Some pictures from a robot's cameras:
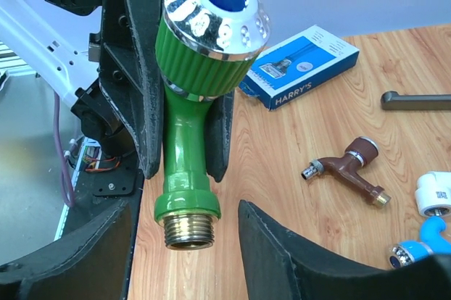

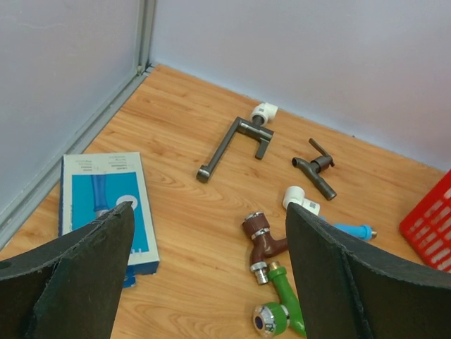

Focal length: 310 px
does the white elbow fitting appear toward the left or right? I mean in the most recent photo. right
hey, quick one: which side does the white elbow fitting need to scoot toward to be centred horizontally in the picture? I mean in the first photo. left
